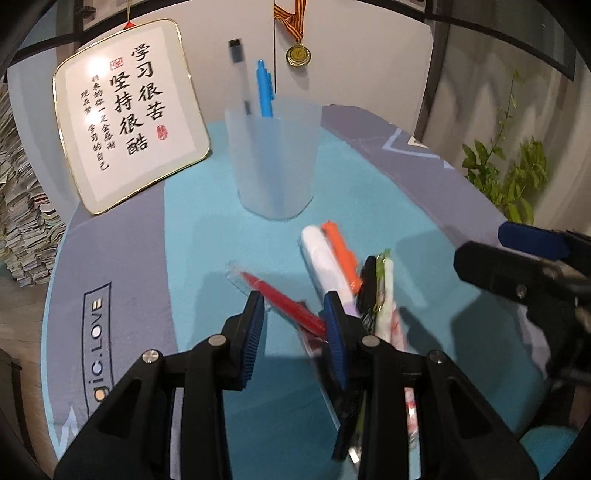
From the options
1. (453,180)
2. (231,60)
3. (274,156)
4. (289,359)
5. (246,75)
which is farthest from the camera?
(246,75)

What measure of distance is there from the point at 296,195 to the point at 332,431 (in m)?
0.177

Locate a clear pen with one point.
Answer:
(243,80)

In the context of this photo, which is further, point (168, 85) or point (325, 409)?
point (168, 85)

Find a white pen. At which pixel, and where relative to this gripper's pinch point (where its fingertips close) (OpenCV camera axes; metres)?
(324, 261), offset (0.019, -0.021, 0.015)

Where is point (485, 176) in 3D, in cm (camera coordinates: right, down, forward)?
(43.7, -14.8, 37.1)

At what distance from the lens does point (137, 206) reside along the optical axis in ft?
0.702

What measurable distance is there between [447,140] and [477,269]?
88.8cm

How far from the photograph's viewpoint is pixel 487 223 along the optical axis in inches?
8.12

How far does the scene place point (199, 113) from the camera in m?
0.244

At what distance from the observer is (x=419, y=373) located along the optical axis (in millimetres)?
62

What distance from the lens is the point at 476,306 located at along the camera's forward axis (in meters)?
0.141

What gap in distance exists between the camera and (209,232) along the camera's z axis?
0.192 meters

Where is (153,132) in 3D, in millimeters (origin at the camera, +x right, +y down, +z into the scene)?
(-179, -135, 217)

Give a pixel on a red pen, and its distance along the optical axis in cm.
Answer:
(284, 302), 14.2 cm

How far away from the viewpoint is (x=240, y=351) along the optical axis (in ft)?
0.235

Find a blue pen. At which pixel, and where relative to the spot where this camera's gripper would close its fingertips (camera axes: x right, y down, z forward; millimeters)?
(265, 92), offset (-27, -163, 34)

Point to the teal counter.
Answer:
[206,236]

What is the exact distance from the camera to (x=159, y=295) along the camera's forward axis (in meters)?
0.149

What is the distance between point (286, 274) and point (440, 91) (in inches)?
35.64

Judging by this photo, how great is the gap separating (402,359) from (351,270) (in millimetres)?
90

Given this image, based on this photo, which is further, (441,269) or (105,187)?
(105,187)

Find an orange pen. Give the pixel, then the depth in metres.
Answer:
(341,254), 0.165 metres
